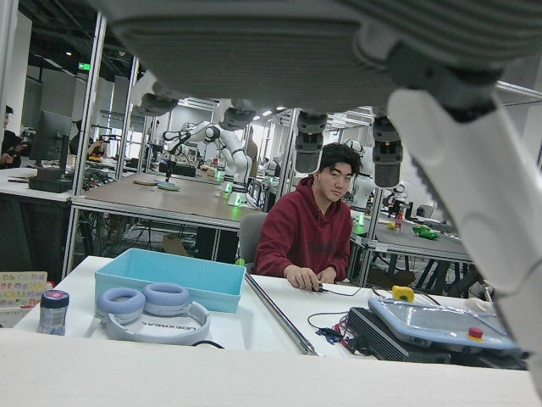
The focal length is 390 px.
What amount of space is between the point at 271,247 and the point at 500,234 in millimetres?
1626

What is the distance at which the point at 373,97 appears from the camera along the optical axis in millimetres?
97

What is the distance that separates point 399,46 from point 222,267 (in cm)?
101.4

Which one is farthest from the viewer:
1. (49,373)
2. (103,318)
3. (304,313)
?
(304,313)

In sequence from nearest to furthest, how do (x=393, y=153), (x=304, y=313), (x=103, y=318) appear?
(x=393, y=153) < (x=103, y=318) < (x=304, y=313)

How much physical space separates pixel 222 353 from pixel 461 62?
640 millimetres

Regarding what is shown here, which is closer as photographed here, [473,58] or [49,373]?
[473,58]

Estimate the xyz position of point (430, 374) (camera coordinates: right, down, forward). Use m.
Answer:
(0.280, 0.306, 0.692)

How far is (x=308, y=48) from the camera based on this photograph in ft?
0.28

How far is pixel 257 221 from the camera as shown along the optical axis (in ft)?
6.42

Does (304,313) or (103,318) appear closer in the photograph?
(103,318)

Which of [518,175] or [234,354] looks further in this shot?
[234,354]

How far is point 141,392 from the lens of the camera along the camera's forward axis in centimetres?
50.8

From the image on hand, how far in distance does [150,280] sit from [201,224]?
1302 millimetres

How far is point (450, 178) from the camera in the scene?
3.41 inches

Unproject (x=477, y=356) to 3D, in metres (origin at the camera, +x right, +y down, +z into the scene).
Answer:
(0.448, 0.338, 0.853)

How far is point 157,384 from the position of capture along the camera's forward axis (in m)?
0.53

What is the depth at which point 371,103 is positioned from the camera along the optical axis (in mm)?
100

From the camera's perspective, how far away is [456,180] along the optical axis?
0.09 metres

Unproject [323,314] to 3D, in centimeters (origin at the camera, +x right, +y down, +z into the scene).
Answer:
(14.6, 32.3, 112.6)

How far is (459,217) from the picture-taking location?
0.293ft

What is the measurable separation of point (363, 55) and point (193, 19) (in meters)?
0.04
